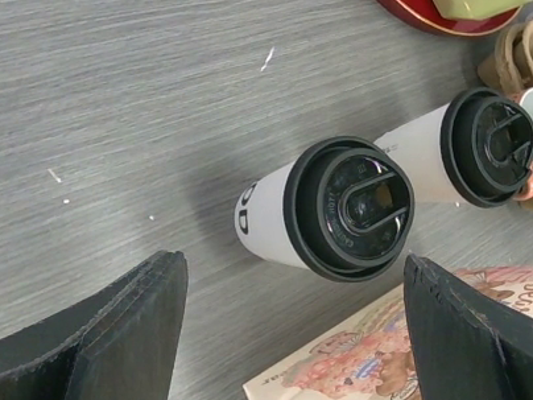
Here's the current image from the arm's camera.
Prompt: How far off is the black lid at (486, 131) from the hand's fingertips? Use centimeters. Say it as you would aloud.
Response: Twenty-seven centimetres.

